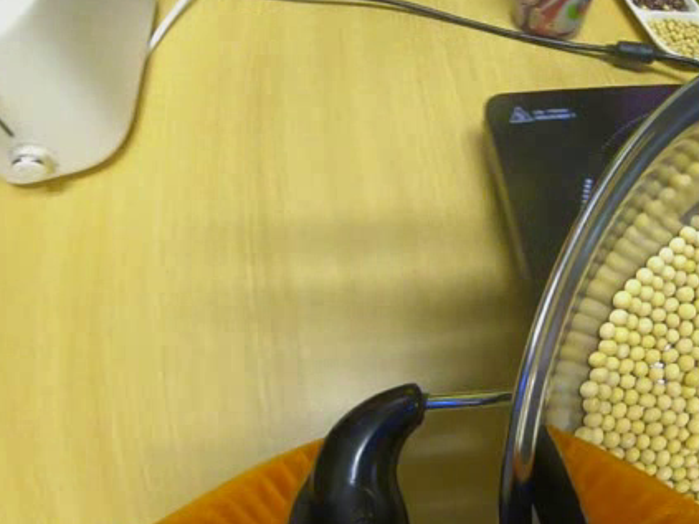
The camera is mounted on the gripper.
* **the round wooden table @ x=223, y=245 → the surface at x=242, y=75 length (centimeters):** 10.8
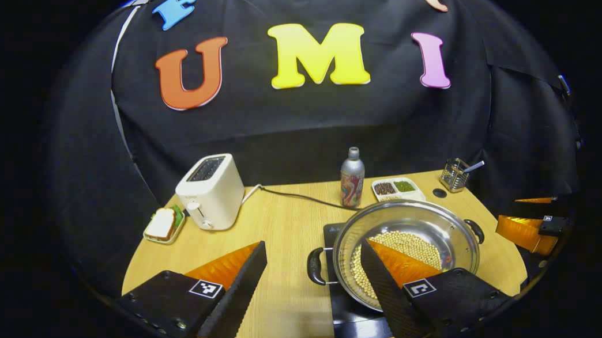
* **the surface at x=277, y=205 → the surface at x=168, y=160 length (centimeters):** 53.2
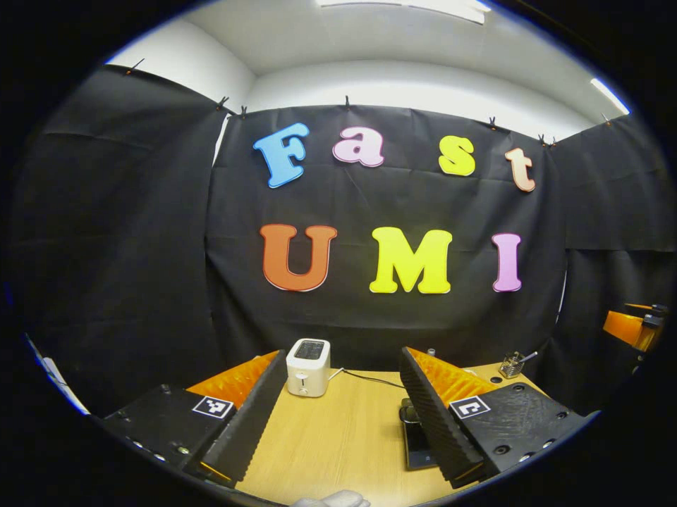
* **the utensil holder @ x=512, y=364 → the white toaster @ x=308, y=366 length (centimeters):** 80.2
